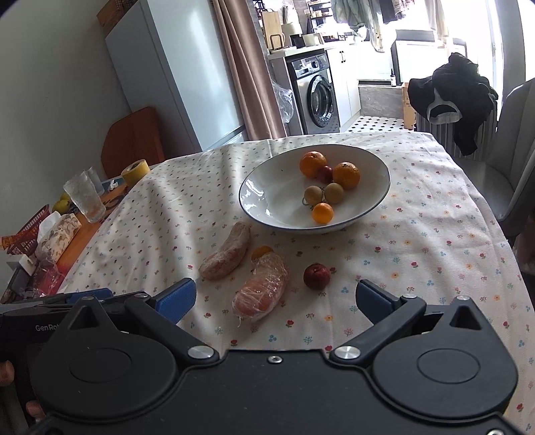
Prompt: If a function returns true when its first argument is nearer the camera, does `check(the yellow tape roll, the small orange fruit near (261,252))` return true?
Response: no

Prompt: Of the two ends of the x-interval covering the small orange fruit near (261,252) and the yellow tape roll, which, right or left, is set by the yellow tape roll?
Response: left

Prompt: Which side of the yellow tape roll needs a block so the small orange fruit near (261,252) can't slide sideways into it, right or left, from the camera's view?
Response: right

